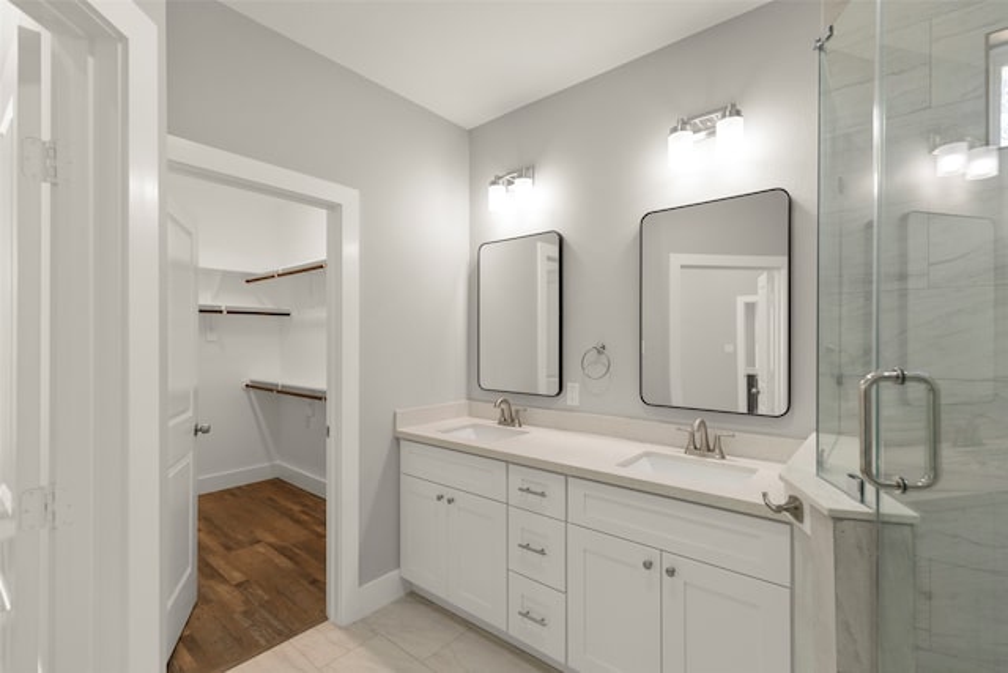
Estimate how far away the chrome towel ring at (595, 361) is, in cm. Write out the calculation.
Edges: (597, 342), (596, 380)
True size ≈ 19.6 cm
Size in the image = √((597 − 596)² + (380 − 342)²) = 38 px
Focal length ≈ 450 px
Distance = focal length × true size / size in the image = 450 × 19.6 / 38 = 232.1 cm
